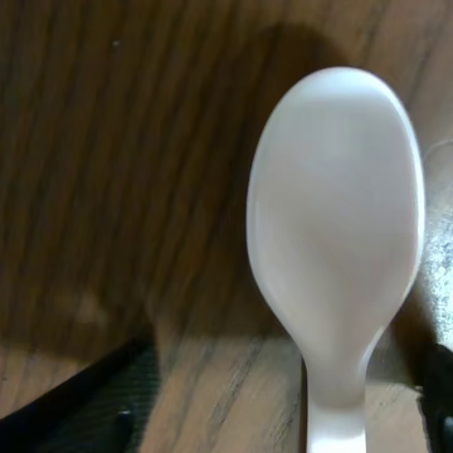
<question>How far should you strafe to line up with the white spoon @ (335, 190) in metres?</question>
<answer>0.009 m right</answer>
<question>From the camera, how far is the white spoon?
A: 0.035 m B: 0.074 m C: 0.327 m D: 0.155 m</question>
<answer>B</answer>
